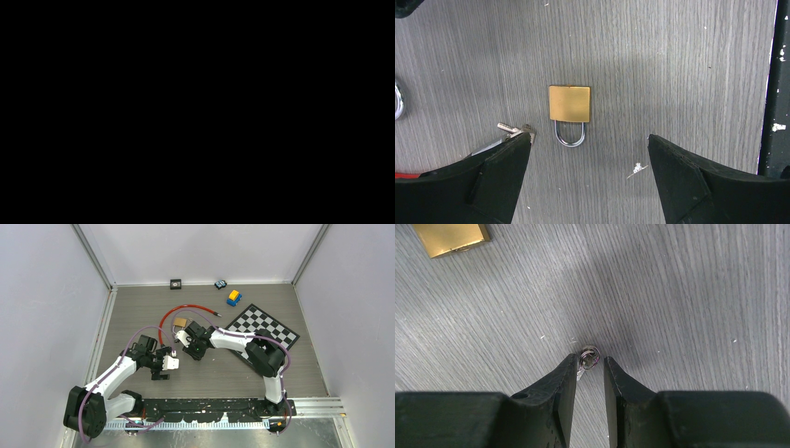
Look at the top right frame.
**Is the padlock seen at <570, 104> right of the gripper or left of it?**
Left

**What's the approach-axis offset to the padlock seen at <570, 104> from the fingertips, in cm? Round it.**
Around 4 cm

